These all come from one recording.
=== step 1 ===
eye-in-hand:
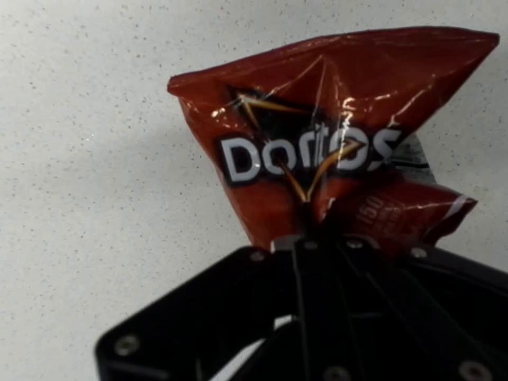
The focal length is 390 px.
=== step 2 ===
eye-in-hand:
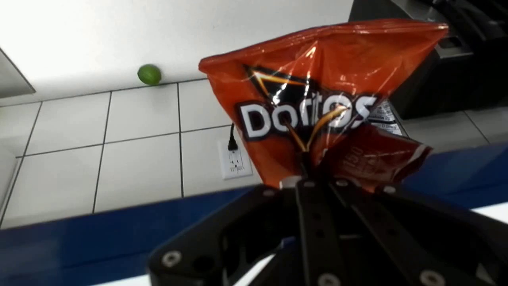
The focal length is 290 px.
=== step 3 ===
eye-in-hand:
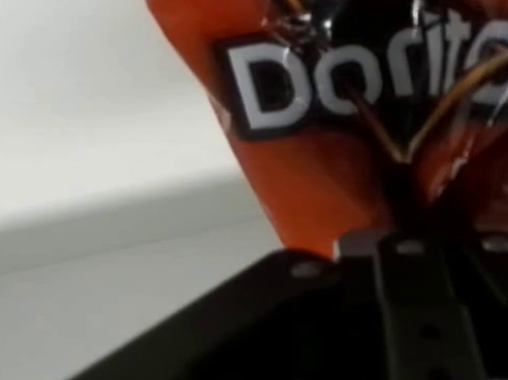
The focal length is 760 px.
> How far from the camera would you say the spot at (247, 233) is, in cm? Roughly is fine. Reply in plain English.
The camera is 40 centimetres from the spot at (247, 233).
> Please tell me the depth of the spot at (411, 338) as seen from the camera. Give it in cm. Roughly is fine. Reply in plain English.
10 centimetres from the camera.
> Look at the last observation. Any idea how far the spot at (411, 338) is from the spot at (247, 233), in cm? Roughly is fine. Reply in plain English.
~31 centimetres
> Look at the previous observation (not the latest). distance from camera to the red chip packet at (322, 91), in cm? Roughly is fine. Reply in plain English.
The depth is 14 centimetres.
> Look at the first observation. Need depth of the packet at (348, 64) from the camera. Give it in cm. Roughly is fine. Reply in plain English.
It's 14 centimetres away.
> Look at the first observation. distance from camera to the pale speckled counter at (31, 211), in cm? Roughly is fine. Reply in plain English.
39 centimetres, roughly.
